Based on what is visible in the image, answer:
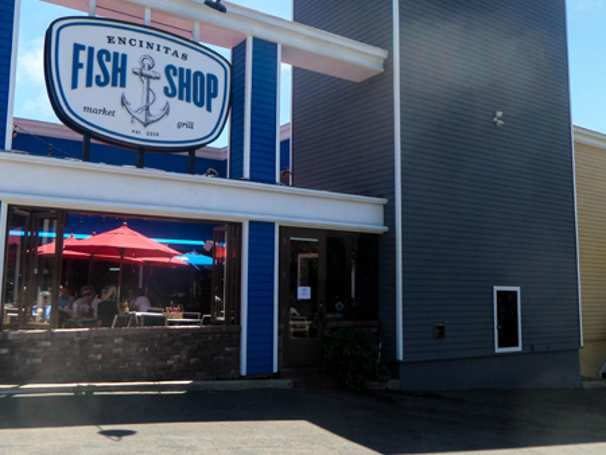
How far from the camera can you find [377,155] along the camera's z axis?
11.6 meters

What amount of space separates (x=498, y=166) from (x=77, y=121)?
8966mm

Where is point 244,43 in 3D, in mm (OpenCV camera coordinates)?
(-1045, -3275, 10143)

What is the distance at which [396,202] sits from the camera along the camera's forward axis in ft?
36.2

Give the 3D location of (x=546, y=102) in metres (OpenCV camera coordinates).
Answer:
(5.89, -3.03, 14.25)

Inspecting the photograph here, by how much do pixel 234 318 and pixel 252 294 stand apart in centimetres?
49

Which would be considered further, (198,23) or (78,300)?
(78,300)

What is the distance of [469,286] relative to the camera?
12.0 metres

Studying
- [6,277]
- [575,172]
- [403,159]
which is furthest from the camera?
[575,172]

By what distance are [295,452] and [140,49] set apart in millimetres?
6456

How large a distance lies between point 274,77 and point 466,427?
256 inches

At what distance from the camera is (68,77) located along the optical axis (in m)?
8.29

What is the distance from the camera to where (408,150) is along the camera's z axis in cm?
1133

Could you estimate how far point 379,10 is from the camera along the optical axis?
1193 centimetres

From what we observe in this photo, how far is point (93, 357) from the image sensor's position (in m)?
7.92

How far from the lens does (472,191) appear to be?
40.5 feet

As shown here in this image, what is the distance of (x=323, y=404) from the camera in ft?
28.0

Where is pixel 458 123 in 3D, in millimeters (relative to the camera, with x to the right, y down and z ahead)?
(3263, -2200, 12267)

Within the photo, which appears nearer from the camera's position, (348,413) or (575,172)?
(348,413)

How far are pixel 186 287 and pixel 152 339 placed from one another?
389 inches

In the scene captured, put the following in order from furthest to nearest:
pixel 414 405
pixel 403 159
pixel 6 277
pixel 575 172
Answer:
pixel 575 172
pixel 403 159
pixel 414 405
pixel 6 277

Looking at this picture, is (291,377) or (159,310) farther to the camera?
(159,310)

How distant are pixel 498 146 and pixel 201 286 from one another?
8585mm
